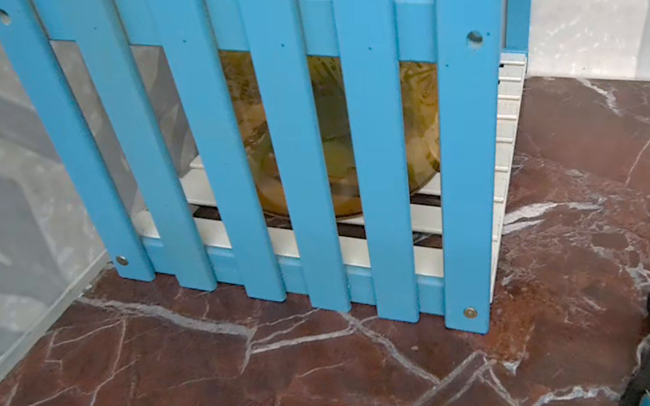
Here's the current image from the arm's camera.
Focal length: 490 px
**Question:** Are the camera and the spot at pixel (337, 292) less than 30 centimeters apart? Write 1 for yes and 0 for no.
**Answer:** 1

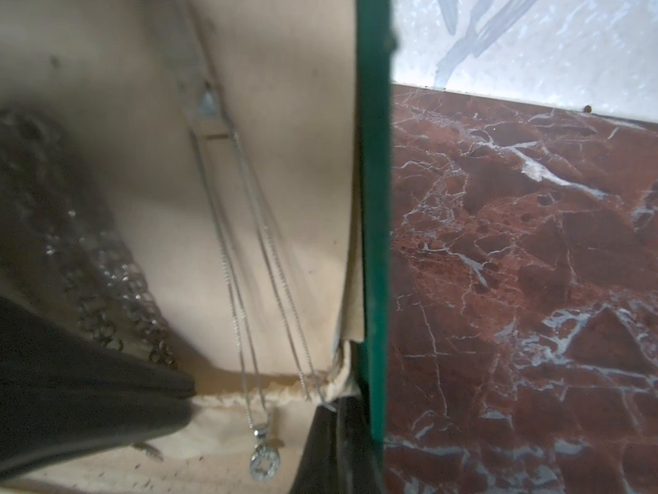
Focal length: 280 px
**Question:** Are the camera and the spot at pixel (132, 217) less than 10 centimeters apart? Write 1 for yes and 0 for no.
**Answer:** 1

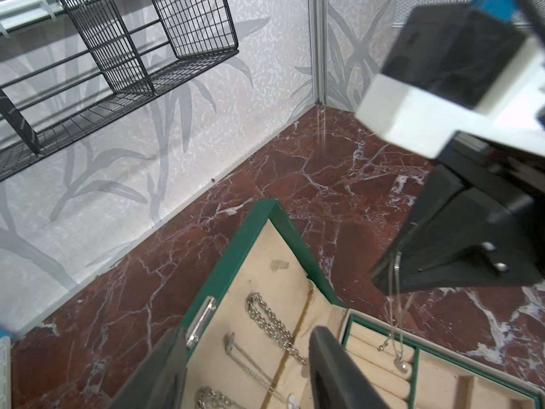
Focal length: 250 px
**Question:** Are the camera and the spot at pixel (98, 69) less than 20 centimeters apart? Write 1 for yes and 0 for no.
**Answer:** 0

